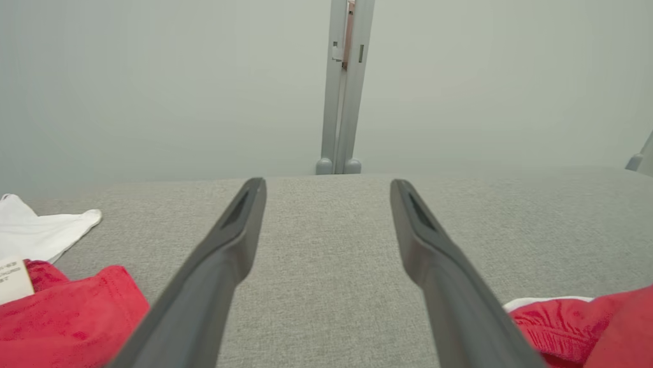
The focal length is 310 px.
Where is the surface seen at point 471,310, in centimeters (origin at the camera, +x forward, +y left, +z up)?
(6.4, -2.9, -2.6)

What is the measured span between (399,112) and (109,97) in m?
0.600

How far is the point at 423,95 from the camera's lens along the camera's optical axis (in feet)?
2.250

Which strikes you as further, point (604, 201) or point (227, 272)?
point (604, 201)

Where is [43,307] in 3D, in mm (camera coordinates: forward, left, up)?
(201, 191, -84)

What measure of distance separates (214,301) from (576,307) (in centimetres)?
25.6

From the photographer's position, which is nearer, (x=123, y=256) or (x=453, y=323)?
(x=453, y=323)

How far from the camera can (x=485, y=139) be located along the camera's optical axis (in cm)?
77.9

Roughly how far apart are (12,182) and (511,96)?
3.713 feet

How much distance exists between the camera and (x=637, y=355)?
16.3cm

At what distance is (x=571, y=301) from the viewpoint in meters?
0.224

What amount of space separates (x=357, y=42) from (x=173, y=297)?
2.056 ft

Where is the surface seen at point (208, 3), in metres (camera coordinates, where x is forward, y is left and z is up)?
(0.529, 0.208, 0.321)

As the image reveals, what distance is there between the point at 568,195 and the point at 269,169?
553mm

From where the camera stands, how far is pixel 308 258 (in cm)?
28.2

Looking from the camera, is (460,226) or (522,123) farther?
(522,123)

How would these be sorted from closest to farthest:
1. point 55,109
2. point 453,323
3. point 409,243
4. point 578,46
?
point 453,323, point 409,243, point 55,109, point 578,46

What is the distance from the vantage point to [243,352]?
0.208 m

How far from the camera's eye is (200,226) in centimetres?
31.0

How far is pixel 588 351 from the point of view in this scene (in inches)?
7.66

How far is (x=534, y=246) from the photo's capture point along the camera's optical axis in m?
0.321

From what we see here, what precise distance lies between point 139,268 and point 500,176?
18.71 inches

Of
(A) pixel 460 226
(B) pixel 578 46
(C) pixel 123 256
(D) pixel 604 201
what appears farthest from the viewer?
(B) pixel 578 46
